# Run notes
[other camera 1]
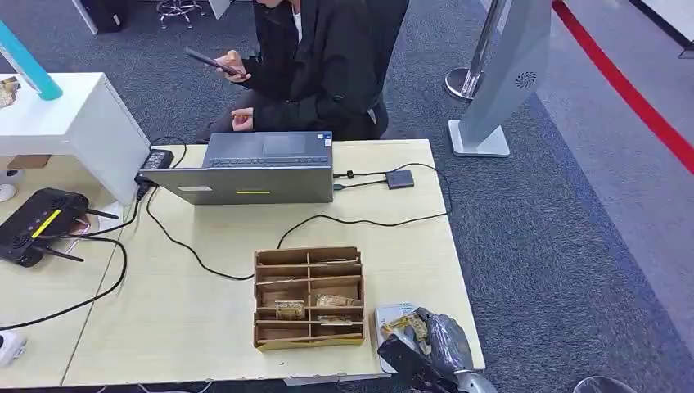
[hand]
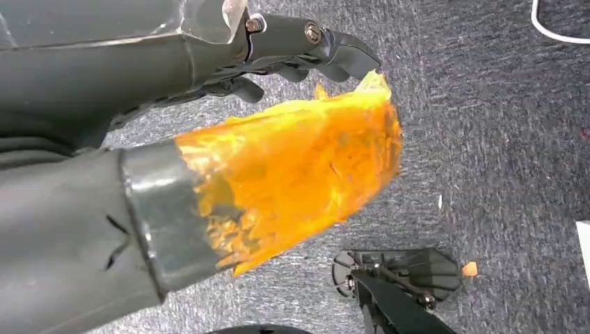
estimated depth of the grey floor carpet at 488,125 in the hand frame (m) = 0.507
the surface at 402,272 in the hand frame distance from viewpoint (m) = 0.543
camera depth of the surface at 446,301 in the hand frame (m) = 0.523
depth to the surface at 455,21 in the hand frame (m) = 0.536
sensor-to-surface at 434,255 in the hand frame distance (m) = 0.528
